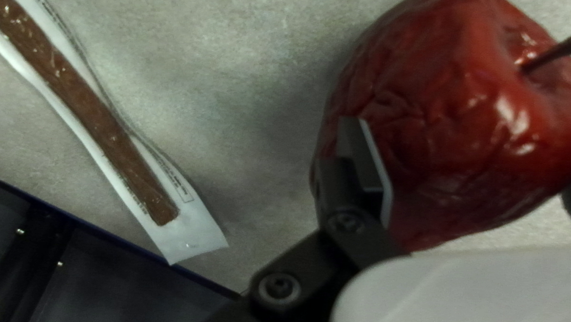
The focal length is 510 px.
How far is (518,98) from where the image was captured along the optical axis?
0.435ft

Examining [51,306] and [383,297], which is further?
[51,306]

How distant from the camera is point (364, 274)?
0.266 feet

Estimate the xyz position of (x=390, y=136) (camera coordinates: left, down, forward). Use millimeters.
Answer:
(-29, -7, 145)

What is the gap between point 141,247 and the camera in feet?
1.073

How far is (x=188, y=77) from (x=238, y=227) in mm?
106

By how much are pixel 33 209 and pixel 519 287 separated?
30.9 centimetres

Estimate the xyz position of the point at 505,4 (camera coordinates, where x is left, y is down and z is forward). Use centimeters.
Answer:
(-6.6, -4.7, 15.8)

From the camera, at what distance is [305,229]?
299 mm

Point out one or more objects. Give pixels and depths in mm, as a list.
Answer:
- snack stick (32, 51): 217 mm

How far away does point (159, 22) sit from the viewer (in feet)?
0.699

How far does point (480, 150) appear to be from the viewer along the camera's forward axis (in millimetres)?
133

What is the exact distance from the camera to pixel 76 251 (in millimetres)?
342

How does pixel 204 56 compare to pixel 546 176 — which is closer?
pixel 546 176

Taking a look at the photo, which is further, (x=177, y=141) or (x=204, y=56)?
(x=177, y=141)

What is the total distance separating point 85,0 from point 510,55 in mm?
163

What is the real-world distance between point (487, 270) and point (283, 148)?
0.594ft

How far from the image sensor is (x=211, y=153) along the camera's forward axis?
10.37 inches
